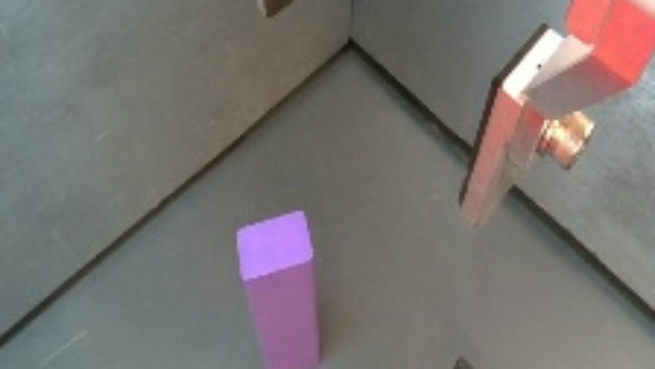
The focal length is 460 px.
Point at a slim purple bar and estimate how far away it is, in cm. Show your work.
Location: (276, 256)
Edges: (251, 301), (314, 292)
Apparent size = √((314 - 251)² + (301 - 292)²) = 64 px
Physical size ≈ 3.0 cm
Depth = focal length · physical size / apparent size = 460 · 3.0 / 64 = 21.6 cm
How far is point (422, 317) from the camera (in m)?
0.300
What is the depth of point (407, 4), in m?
0.377
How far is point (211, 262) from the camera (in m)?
0.317
